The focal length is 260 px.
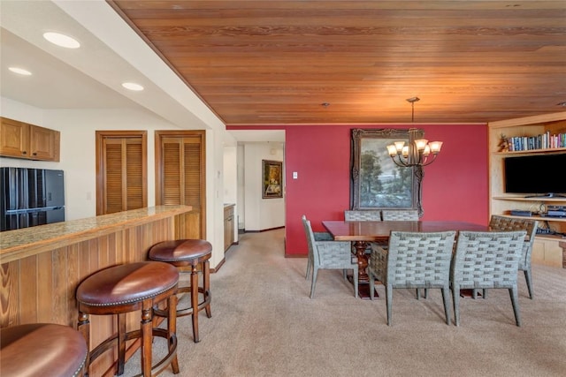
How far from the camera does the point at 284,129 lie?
4496 mm

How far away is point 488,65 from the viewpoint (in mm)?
2305

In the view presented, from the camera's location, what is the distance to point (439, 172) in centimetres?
446

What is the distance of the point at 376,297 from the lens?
284cm

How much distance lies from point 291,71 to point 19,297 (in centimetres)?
234

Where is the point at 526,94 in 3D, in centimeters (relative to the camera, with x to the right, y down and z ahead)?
(281, -109, 304)

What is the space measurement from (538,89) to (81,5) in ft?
13.5

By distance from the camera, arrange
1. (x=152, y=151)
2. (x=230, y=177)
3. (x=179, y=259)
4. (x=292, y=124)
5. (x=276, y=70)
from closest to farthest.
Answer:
(x=179, y=259), (x=276, y=70), (x=152, y=151), (x=292, y=124), (x=230, y=177)

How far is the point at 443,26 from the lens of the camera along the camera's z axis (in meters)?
1.75

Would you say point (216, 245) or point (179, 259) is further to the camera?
point (216, 245)

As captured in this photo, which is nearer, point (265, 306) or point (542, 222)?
point (265, 306)

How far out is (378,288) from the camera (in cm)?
314

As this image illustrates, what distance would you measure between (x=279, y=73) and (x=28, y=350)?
2381 millimetres

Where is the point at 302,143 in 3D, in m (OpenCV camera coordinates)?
(0.32, -0.77, 4.48)

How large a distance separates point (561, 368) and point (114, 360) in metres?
2.99

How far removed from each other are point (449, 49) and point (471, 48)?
0.15m

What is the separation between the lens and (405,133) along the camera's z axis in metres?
4.45

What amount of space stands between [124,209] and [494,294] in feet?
15.3

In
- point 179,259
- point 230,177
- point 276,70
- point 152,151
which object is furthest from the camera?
point 230,177

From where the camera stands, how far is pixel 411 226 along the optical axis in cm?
315

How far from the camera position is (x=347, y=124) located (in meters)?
4.47

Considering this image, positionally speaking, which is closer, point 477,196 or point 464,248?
point 464,248

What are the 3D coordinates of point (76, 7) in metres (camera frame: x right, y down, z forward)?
(-0.96, -0.84, 1.23)
